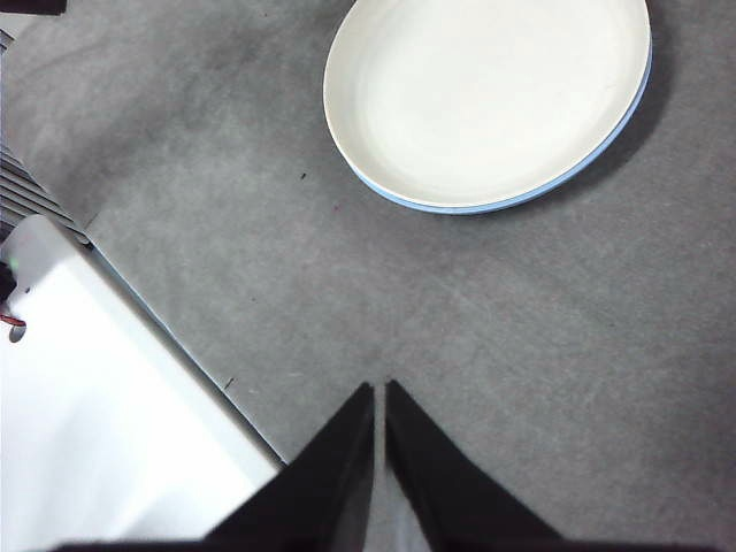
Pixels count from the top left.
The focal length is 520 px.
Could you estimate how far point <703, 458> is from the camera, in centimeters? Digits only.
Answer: 24.2
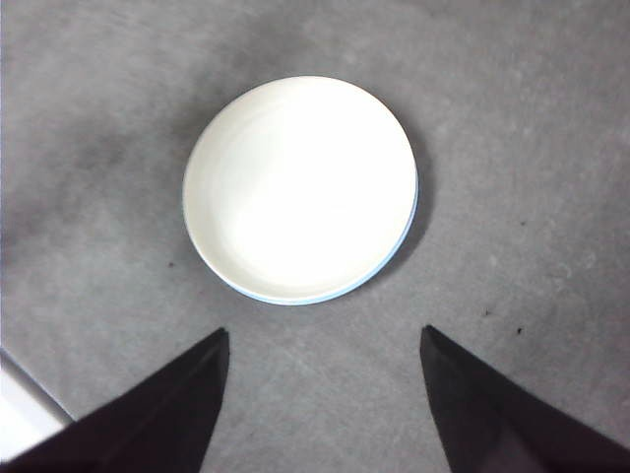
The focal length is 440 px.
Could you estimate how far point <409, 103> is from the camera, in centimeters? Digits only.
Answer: 42.1
